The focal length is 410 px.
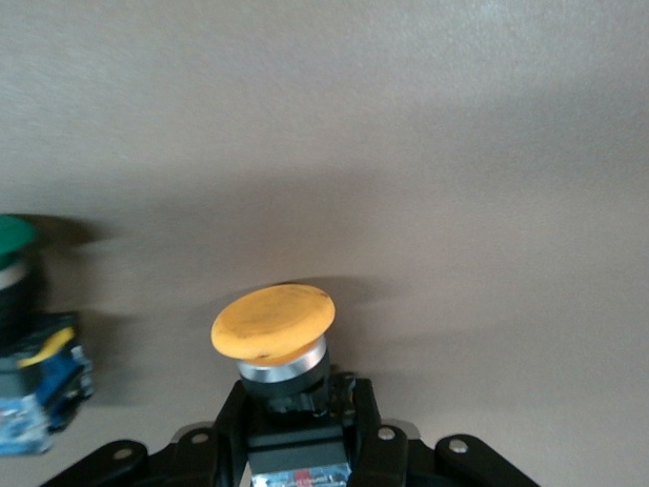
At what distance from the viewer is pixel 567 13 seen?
0.12 m

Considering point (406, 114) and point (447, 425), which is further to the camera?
point (447, 425)

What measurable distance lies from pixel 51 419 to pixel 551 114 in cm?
19.8

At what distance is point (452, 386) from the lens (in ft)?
0.52

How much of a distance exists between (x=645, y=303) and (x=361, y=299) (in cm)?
10.4

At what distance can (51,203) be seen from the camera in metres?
0.14

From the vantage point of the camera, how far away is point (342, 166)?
0.437 feet

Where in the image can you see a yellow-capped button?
(275, 326)

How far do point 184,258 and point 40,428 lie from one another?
0.251 ft

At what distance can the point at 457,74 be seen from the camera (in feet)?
0.41

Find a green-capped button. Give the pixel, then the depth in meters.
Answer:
(9, 266), 0.128 meters

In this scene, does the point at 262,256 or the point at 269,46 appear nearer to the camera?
the point at 269,46

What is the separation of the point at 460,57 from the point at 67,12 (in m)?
0.12

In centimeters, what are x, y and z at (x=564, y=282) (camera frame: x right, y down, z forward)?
(8.6, 1.4, 14.4)

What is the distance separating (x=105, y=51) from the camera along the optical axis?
0.12m

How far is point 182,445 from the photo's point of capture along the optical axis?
0.11m

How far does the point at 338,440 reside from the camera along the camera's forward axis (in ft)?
0.42

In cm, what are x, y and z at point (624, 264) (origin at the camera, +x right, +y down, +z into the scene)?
(10.6, 0.7, 14.2)
